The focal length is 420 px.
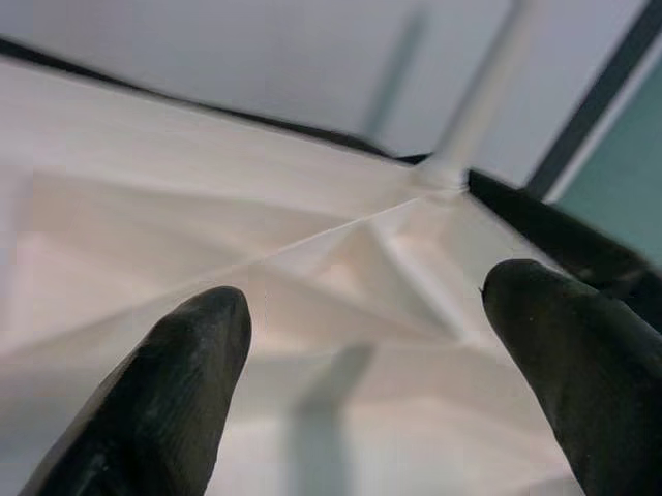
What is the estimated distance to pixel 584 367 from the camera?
70mm

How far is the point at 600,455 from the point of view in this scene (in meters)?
0.065

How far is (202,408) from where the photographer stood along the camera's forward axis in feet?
0.229

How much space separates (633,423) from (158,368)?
0.228 ft

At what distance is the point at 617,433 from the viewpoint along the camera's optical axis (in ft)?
0.204

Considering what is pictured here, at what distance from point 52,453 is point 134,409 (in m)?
0.013

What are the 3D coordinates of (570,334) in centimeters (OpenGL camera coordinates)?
(4.2, -1.5, -7.4)

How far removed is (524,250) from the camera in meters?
0.240

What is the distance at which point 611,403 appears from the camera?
0.063 meters

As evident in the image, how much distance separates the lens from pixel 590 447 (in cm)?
6.8

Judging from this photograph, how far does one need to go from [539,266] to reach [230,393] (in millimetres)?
72

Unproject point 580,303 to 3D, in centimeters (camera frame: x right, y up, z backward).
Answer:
(4.4, -1.0, -7.5)

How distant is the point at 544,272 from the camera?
8.8 cm

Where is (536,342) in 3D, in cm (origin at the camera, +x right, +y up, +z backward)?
(4.1, -1.9, -8.5)

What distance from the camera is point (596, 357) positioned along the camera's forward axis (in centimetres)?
6.7
